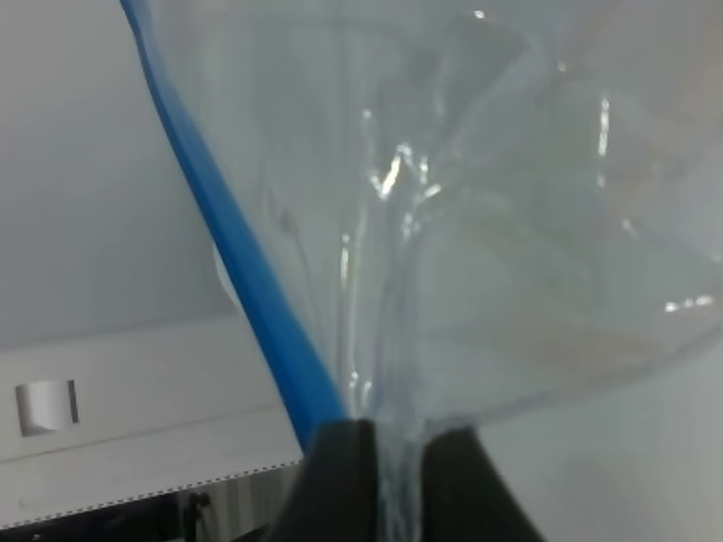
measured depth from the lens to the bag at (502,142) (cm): 34.9
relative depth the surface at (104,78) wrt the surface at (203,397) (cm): -74.7
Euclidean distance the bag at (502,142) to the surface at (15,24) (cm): 51.0
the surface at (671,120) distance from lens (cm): 29.2
